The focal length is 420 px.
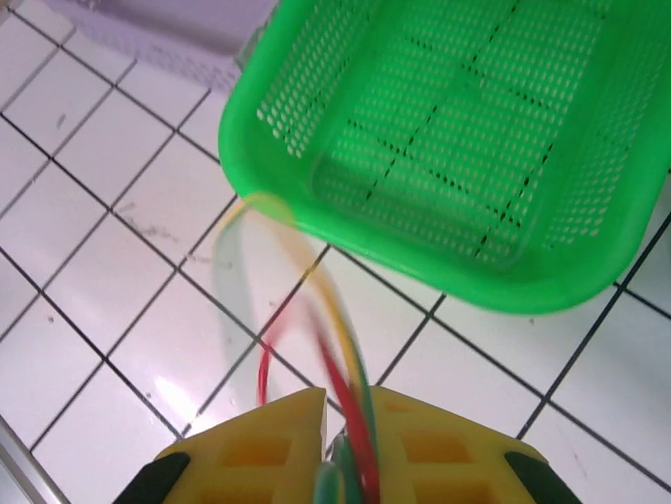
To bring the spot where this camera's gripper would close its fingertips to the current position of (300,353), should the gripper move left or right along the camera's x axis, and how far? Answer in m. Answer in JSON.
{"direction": "left", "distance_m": 0.030}

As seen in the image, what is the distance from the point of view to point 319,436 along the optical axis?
7.2cm

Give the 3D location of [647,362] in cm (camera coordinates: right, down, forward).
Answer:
(22.0, 7.5, 28.8)

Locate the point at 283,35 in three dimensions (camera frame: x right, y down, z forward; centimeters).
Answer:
(-3.7, -15.8, 29.4)

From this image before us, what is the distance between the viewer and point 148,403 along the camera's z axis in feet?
1.13

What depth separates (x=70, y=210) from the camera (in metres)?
0.41

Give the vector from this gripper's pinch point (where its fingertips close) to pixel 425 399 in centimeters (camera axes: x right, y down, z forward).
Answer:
(6.5, 7.2, 21.5)

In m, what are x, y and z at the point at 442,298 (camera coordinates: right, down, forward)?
(0.084, 0.033, 0.324)

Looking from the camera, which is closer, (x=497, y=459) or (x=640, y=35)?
(x=497, y=459)

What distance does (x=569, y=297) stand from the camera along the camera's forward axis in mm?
218

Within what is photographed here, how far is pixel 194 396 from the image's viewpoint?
33.9cm

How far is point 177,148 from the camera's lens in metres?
0.40

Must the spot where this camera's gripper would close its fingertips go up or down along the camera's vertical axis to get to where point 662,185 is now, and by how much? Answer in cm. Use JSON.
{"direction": "up", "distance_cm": 7.3}

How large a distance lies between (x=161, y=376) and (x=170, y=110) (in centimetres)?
25.7

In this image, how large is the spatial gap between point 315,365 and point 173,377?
0.401ft

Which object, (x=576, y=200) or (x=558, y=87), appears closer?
(x=576, y=200)

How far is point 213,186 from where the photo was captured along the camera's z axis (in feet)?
1.26

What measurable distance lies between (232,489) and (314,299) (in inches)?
11.16

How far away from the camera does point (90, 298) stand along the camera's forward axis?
0.38 metres

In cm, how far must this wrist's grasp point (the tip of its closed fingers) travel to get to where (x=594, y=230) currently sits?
21.5

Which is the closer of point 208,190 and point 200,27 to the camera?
point 208,190

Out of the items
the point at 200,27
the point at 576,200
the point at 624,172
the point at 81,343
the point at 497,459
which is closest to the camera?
the point at 497,459

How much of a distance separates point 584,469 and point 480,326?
0.378 ft

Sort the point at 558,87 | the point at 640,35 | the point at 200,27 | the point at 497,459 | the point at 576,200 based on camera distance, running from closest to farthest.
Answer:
the point at 497,459
the point at 576,200
the point at 640,35
the point at 558,87
the point at 200,27

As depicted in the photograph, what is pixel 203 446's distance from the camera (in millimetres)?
66

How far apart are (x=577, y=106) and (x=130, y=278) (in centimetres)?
41.3

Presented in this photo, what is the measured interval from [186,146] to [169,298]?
148 millimetres
